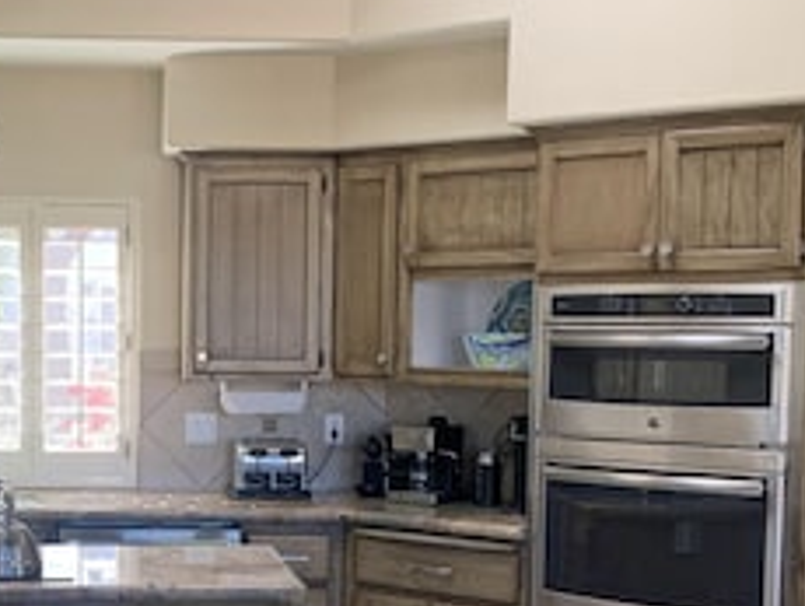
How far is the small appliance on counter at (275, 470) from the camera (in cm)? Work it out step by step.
Edges: (230, 469), (309, 470)
Physical span: about 29.6 cm
Span in pixels = sqrt((309 - 230)^2 + (470 - 469)^2) = 79 px
Focal length: about 1590 px
Depth = focal length * physical span / span in pixels = 1590 * 29.6 / 79 = 595.7 cm
